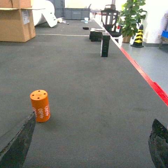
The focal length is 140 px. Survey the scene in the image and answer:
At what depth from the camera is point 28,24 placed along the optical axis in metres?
1.18

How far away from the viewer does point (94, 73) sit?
2.223 ft

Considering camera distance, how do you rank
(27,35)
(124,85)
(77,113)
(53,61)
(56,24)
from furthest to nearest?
(56,24) → (27,35) → (53,61) → (124,85) → (77,113)

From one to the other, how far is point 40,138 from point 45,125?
0.04 meters

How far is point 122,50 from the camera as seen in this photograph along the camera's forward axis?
40.81 inches

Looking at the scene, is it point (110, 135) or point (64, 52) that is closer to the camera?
point (110, 135)

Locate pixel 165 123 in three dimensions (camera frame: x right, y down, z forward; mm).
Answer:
(234, 113, 415)

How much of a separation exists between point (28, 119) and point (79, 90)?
0.45 m

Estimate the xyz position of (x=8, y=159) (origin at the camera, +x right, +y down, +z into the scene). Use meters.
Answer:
(-0.037, 0.037, 0.065)

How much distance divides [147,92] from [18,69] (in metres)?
0.59

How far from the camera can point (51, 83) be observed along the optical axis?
578 mm

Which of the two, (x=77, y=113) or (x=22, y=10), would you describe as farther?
(x=22, y=10)

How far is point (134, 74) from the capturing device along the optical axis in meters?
0.70

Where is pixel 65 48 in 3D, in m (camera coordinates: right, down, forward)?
(-0.139, -0.264, 1.036)

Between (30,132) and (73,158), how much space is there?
0.807 ft

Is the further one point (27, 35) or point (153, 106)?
point (27, 35)

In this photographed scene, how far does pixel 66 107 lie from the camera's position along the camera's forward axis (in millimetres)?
444

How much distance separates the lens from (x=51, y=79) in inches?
23.77

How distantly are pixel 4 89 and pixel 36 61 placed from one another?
31.5 cm

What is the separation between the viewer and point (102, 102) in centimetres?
48.0

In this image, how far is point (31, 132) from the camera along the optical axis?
0.307 ft

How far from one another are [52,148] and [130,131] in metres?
0.20

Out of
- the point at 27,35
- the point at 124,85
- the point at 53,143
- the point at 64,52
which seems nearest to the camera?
the point at 53,143
